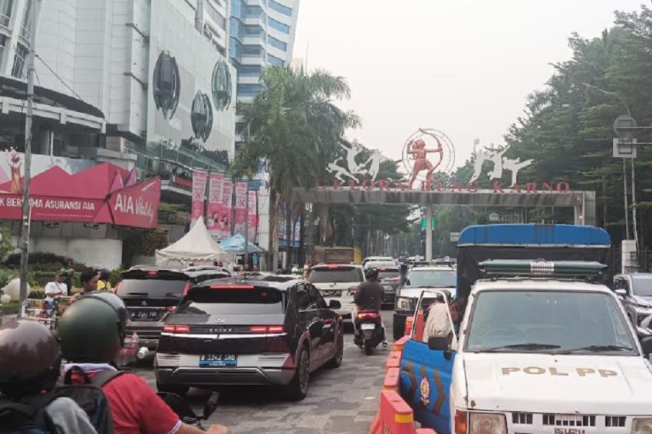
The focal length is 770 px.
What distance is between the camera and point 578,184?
4588cm

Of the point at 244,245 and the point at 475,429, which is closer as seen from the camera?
the point at 475,429

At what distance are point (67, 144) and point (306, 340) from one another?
162 ft

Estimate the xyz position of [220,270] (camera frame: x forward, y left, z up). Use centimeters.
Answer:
(1614, 222, -112)

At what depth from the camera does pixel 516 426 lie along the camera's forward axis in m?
4.99

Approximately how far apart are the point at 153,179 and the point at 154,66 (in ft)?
78.1

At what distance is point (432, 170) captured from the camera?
43406 millimetres

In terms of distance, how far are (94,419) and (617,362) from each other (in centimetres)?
439

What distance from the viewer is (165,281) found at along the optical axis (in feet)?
44.1

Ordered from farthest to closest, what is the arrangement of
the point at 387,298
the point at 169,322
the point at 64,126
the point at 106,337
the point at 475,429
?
1. the point at 64,126
2. the point at 387,298
3. the point at 169,322
4. the point at 475,429
5. the point at 106,337

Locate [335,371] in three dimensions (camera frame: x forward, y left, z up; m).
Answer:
(13.05, -0.16, -2.63)

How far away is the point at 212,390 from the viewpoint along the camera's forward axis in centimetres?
1051

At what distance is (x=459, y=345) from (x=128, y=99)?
183 feet

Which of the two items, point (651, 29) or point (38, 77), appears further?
point (38, 77)

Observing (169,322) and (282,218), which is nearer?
(169,322)

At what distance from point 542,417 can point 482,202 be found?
38.0 meters

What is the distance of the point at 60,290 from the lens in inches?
650

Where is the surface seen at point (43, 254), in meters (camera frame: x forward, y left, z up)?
(38.06, 14.02, -1.88)

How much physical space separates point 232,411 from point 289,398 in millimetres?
931

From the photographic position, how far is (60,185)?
120 feet

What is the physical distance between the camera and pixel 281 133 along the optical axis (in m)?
40.0

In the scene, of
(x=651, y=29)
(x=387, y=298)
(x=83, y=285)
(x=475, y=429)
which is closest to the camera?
(x=475, y=429)

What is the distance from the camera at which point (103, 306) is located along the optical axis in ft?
9.74
